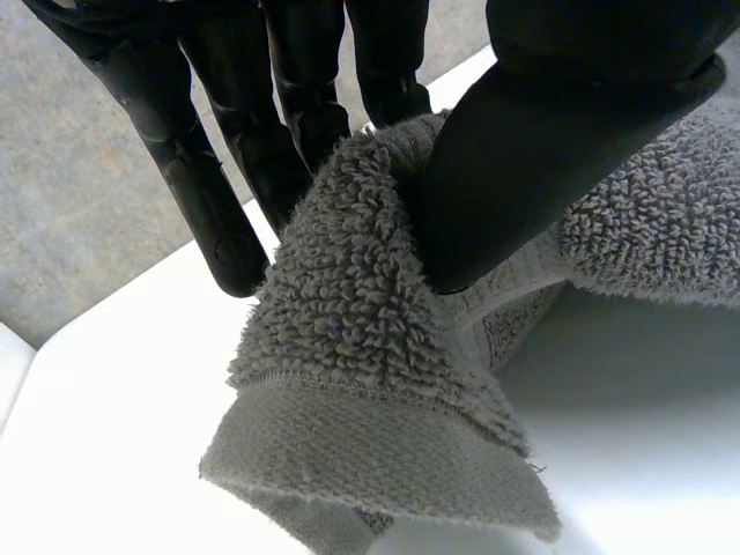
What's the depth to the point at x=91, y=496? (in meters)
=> 0.322 meters or so.
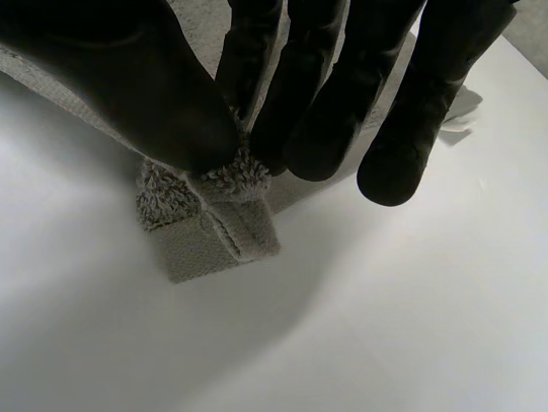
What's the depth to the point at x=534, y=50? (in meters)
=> 0.548 meters or so.
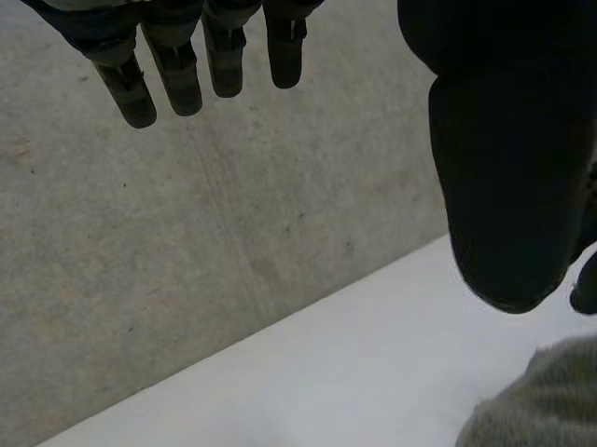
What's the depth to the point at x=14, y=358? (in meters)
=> 0.522 meters or so.
